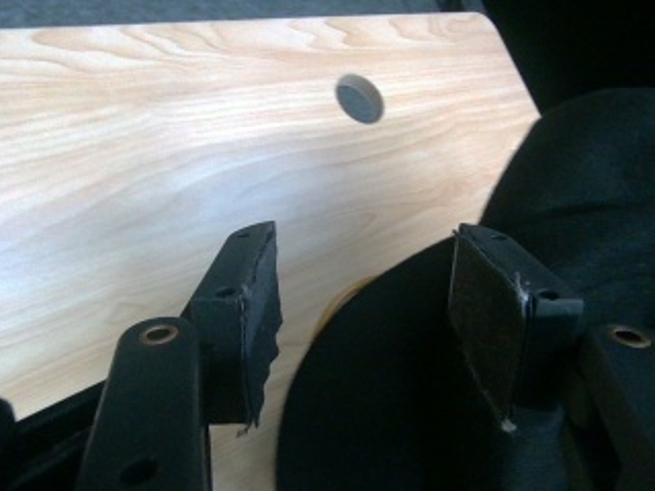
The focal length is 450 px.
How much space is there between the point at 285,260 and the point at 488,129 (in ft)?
0.914

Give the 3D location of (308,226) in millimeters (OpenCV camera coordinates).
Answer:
(-15, -14, 333)

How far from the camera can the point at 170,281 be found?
277mm

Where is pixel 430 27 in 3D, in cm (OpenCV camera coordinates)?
(10.9, -22.9, 46.6)

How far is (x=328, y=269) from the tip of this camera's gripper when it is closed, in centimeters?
22.0

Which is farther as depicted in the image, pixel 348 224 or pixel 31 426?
pixel 348 224

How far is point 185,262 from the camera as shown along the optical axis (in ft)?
0.933

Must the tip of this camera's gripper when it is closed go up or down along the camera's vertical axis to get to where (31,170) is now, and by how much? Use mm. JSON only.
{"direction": "up", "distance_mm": 46}

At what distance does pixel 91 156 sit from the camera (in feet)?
0.905

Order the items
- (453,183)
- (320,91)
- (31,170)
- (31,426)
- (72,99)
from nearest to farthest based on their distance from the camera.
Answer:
(31,426) < (31,170) < (72,99) < (320,91) < (453,183)

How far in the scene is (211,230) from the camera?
0.298 metres

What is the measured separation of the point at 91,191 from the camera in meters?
0.270

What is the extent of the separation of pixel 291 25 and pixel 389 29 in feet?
0.362

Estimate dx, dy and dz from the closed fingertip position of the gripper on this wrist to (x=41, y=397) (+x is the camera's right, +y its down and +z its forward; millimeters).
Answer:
(-160, 78, 120)

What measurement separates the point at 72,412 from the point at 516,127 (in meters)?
0.514

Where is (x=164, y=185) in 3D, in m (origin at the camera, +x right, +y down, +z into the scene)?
(-0.107, -0.040, 0.292)

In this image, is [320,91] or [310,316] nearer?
[310,316]

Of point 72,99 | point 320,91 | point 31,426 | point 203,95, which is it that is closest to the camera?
point 31,426

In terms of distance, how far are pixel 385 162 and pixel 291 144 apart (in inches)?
3.45

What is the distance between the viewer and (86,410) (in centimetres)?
6.5

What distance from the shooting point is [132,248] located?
0.272 metres

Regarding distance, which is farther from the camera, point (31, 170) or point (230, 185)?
point (230, 185)

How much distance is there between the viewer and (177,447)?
50 mm

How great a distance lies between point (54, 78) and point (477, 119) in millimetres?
376

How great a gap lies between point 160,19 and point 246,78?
0.854 m

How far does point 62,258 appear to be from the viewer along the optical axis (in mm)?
253

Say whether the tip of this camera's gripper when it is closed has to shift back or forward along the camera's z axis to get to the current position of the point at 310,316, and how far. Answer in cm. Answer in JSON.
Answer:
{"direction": "forward", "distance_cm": 20.3}
